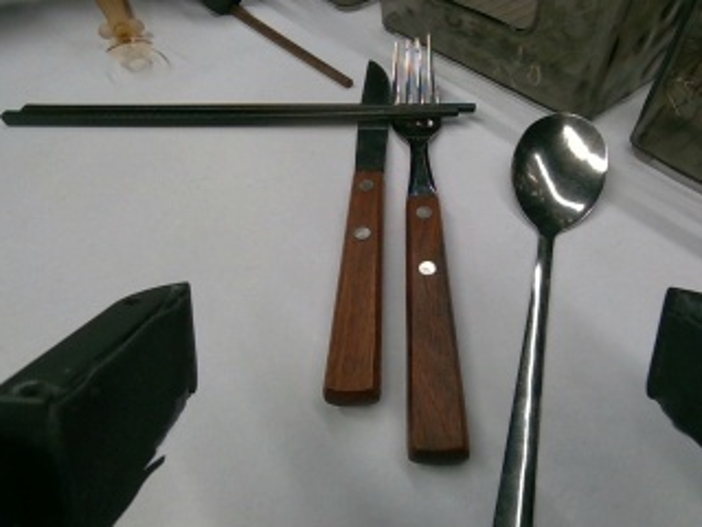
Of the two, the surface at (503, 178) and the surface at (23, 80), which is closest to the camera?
surface at (503, 178)
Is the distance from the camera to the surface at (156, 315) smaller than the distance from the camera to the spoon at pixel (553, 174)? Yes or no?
yes
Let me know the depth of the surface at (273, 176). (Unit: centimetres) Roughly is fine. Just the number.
21
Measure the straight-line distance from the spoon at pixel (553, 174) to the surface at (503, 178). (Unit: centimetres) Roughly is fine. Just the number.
2
